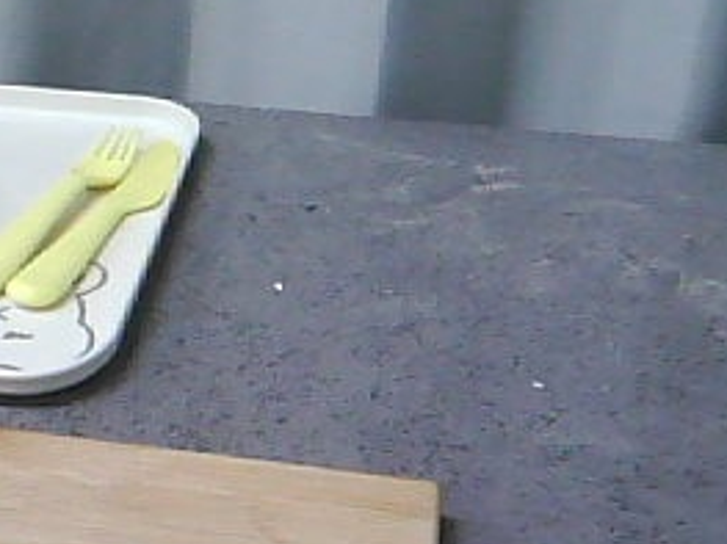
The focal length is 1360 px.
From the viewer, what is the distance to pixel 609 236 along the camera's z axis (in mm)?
620

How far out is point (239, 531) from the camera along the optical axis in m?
0.392

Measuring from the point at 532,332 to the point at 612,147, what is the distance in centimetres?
19.7

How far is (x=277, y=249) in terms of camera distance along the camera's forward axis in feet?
1.934

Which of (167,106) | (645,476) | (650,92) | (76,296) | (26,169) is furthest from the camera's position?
(650,92)

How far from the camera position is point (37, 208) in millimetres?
581

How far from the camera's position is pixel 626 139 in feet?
2.350

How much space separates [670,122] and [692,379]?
25.2 cm

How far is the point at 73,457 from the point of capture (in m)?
0.418

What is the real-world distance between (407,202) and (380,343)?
0.128m

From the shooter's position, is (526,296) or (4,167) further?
(4,167)

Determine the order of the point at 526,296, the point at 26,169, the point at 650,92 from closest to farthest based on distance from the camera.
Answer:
the point at 526,296 → the point at 26,169 → the point at 650,92

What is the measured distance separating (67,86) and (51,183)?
15.5 cm

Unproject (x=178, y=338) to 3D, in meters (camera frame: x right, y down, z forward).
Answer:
(-0.071, 0.025, 0.520)

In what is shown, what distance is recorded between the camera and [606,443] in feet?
1.567

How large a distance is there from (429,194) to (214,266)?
0.409 feet

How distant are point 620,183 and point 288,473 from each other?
30.6 cm

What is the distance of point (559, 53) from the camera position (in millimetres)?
744

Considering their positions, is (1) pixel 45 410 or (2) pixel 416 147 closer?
(1) pixel 45 410

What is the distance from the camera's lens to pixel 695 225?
0.634m

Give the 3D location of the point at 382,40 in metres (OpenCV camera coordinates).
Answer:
(0.009, -0.121, 0.728)

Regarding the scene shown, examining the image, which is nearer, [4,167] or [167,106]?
[4,167]

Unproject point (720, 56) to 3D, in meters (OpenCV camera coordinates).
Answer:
(0.180, -0.108, 0.723)
